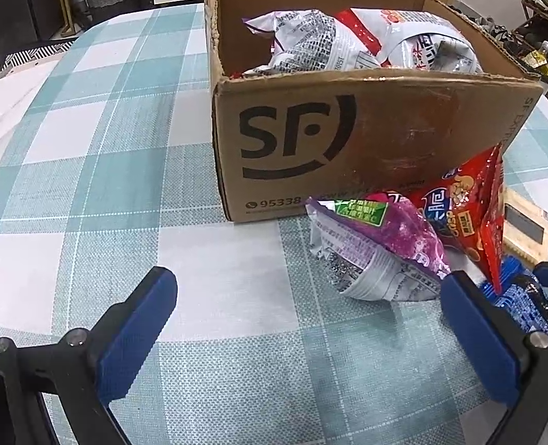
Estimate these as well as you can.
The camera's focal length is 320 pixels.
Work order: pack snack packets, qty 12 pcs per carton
Prompt: Please report the distance between the lens and the box @ (369, 145). I need it in cm. Leave out the unit.
Response: 19.9

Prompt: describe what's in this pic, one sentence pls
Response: A gripper's two fingers reach over a checked tablecloth toward shiny snack-like packets, with a cardboard box holding more packets behind them.

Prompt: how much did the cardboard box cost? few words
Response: Can't tell from a photo.

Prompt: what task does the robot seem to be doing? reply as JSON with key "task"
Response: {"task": "picking up shiny packets from the table, possibly to put them in the cardboard box"}

Prompt: What distance is the cloth @ (86, 217) from the camera at? I need it in cm. Leave out the unit.
Response: 27.4

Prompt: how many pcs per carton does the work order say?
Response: 12 pcs

Prompt: 53 cm — is the spot at pixel (401, 185) closer than that to the camera?
Response: Yes.

